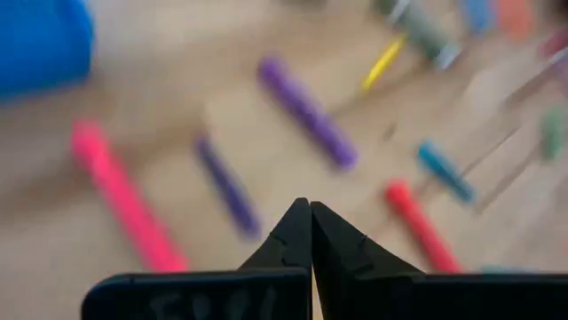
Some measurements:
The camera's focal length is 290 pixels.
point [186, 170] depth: 21 centimetres
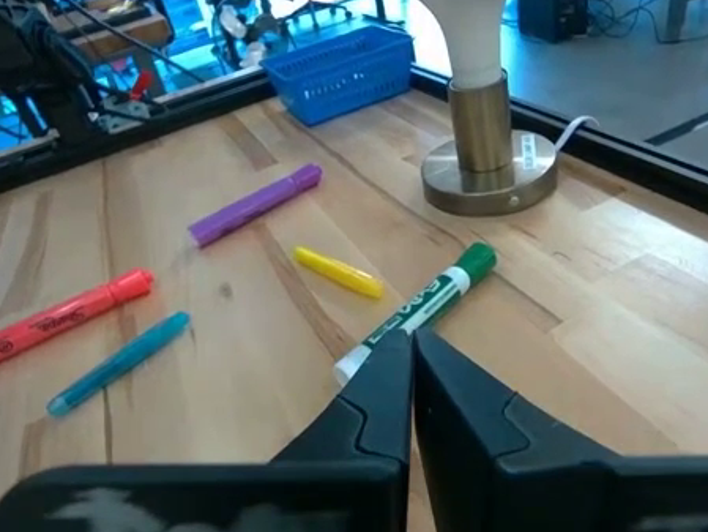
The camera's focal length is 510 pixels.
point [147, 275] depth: 36 centimetres
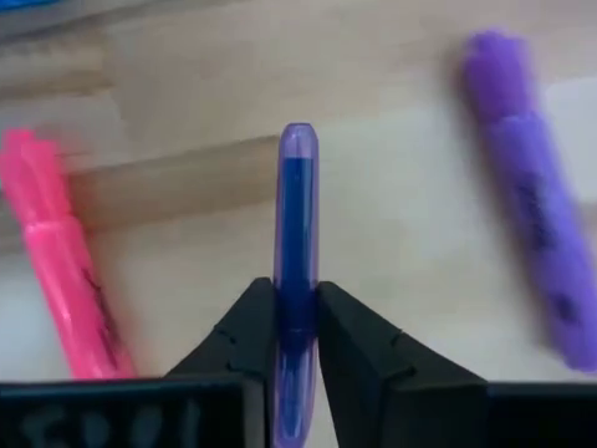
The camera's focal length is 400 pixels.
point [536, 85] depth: 14 centimetres
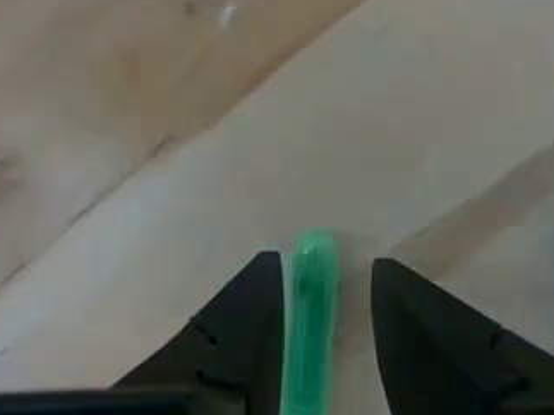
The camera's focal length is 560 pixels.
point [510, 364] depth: 7 centimetres
